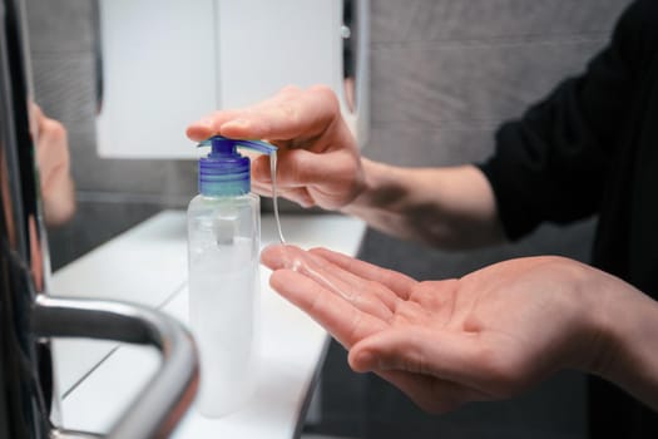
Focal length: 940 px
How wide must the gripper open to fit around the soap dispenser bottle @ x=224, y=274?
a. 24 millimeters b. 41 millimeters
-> b.
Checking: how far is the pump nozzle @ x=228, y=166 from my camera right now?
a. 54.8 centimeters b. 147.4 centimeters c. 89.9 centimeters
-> a.
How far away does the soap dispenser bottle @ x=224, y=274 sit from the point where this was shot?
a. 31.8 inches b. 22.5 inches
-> b.
